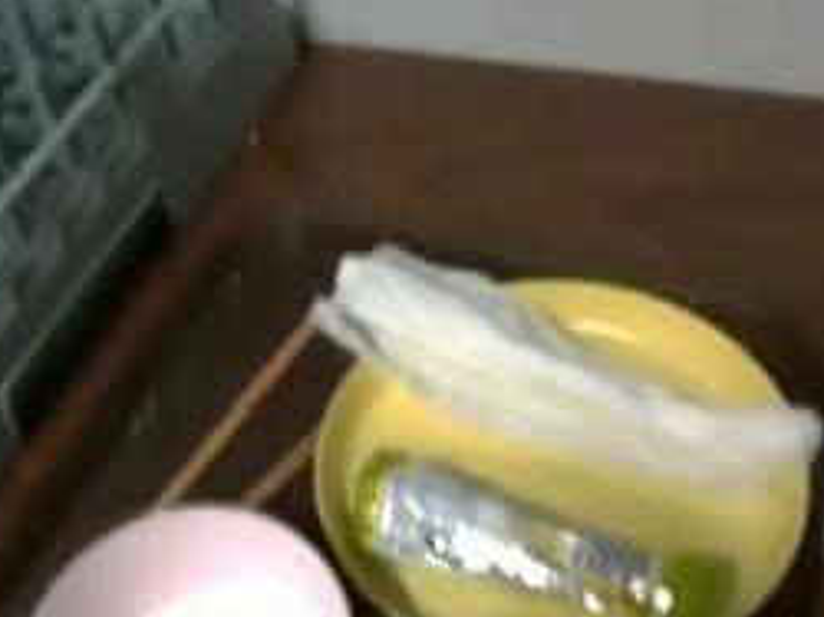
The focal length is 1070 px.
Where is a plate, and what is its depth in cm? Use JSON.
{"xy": [459, 615], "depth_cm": 40.5}
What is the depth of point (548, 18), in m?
0.579
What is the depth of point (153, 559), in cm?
41.7
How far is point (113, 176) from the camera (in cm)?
52.8
